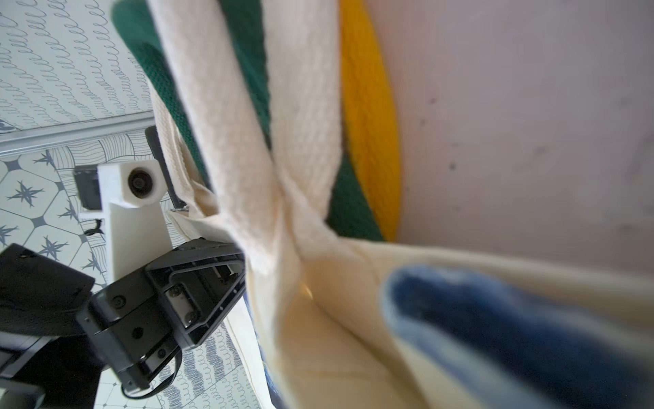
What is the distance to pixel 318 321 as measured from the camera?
0.063 metres

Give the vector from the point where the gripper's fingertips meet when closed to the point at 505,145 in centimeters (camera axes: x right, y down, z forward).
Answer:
(3.4, -6.1, -5.1)

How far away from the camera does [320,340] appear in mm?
60

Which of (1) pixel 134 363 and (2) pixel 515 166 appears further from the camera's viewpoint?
(1) pixel 134 363

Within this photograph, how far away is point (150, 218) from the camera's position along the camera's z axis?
0.583 feet

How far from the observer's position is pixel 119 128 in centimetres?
54.9

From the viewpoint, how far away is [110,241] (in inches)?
6.11

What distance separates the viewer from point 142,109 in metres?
0.548

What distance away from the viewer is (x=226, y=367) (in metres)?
0.668

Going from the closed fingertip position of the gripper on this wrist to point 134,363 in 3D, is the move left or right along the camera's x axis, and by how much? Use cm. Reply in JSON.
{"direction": "left", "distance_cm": 12.0}

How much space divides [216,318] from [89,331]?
0.070 metres

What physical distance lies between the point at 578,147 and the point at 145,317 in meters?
0.213

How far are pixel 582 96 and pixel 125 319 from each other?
0.214m

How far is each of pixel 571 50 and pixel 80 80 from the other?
587 mm

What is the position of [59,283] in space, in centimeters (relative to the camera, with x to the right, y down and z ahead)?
(-20.4, 6.0, 17.6)

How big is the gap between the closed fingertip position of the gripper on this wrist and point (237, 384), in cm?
79.0

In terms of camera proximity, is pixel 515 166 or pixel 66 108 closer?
pixel 515 166

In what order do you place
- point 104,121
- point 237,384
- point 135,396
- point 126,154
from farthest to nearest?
point 237,384 → point 126,154 → point 104,121 → point 135,396

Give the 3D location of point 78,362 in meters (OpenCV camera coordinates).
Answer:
(-0.201, 0.124, 0.187)

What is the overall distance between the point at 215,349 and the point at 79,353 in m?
0.557

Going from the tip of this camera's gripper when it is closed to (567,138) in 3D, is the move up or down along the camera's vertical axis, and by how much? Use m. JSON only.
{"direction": "up", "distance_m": 0.060}

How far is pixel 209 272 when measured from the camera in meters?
0.170

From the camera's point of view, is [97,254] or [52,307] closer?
[52,307]

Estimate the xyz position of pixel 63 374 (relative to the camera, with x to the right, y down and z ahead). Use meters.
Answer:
(-0.207, 0.129, 0.182)

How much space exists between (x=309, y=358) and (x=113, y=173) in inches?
6.91

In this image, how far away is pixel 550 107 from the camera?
3.8 cm

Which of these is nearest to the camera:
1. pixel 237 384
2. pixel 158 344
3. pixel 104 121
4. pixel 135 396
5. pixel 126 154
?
pixel 135 396
